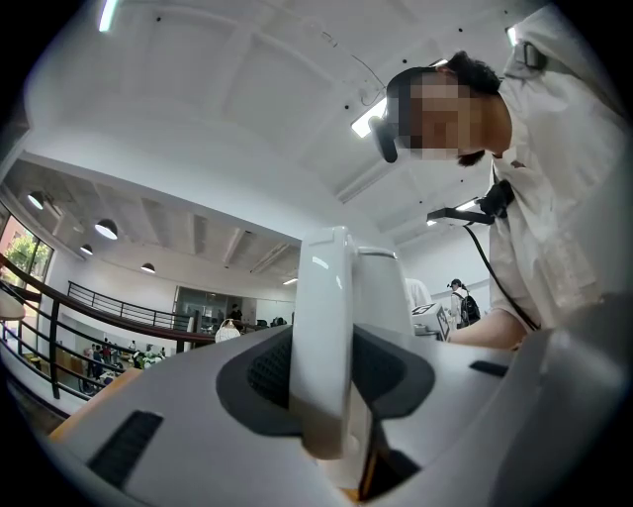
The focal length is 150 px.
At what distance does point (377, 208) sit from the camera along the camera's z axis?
10.744 ft

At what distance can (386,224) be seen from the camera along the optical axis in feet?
12.346

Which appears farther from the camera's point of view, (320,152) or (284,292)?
(284,292)

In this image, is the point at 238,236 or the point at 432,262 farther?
the point at 238,236

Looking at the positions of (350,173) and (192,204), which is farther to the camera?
(350,173)

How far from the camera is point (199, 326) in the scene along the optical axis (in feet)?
15.526

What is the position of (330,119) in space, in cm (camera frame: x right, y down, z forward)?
(19.3, -200.8, 179.9)

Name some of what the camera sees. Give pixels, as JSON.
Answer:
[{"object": "handle", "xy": [325, 298]}]

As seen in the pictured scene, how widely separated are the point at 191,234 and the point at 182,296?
2880mm

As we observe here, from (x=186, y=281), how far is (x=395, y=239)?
783.2cm

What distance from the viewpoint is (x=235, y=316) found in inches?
181.66

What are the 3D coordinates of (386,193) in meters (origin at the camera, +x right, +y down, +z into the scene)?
(1.448, -1.256, 2.888)

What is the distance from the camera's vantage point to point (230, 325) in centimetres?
68.7

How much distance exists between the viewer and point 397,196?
9.659 ft

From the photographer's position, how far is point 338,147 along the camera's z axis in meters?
2.202

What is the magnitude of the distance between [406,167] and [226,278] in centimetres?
718.2

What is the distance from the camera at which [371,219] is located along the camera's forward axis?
3.626m

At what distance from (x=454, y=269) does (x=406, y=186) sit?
2620 millimetres
